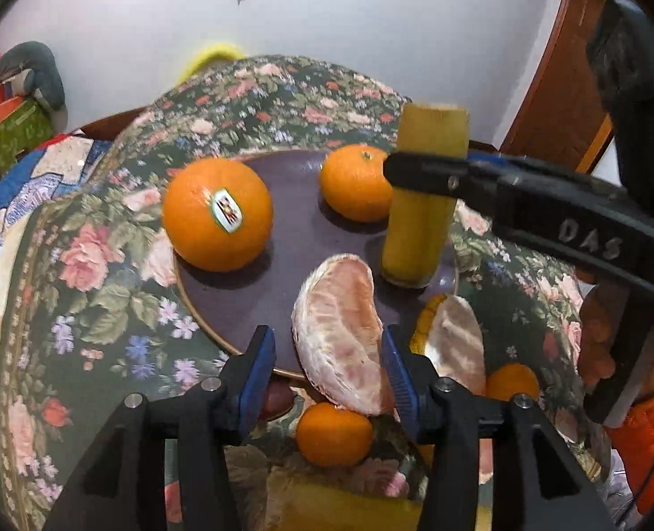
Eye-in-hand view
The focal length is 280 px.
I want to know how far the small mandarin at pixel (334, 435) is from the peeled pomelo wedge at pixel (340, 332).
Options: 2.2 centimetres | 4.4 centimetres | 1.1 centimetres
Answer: 4.4 centimetres
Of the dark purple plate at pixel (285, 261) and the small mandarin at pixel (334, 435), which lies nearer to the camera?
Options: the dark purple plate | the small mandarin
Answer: the small mandarin
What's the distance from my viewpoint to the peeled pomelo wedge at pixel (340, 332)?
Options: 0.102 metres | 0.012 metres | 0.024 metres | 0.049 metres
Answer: 0.102 metres
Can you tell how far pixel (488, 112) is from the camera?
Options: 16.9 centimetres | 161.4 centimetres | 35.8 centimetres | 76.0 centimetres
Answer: 161.4 centimetres
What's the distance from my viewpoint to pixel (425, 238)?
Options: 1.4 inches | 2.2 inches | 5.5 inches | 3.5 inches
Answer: 5.5 inches
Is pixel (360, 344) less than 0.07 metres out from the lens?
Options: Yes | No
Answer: No
